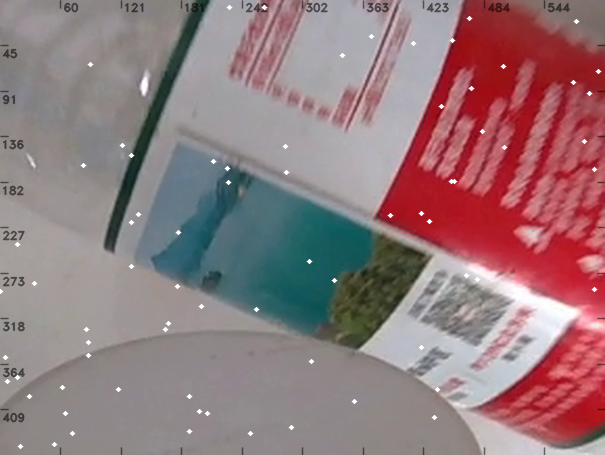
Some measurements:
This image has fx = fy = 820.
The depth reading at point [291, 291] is 13 centimeters.
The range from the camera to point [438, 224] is 12 centimeters.
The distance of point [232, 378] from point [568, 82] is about 8 centimeters.
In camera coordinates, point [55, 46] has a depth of 12 centimeters.
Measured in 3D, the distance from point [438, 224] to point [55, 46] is 6 centimeters.
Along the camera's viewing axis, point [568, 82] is 13 centimeters out.
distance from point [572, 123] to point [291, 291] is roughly 5 centimeters
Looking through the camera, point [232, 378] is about 7 centimeters away.
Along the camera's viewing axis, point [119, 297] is 18 centimeters out.
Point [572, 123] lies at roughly 13 centimeters from the camera.
